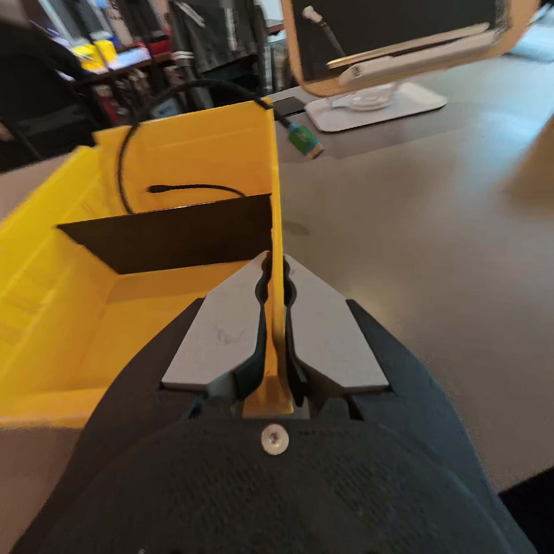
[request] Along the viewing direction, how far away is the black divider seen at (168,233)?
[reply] The camera depth at the black divider seen at (168,233) is 21.1 centimeters.
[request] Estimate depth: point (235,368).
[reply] From the viewpoint of this photo, point (235,368) is 6.8 centimeters away.
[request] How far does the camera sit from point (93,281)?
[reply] The camera sees point (93,281) at a depth of 22.8 centimeters.
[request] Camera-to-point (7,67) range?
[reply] The distance between the lens and point (7,67) is 125.2 centimeters.
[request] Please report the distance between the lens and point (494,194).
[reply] The range from the camera to point (494,194) is 25.6 centimeters.
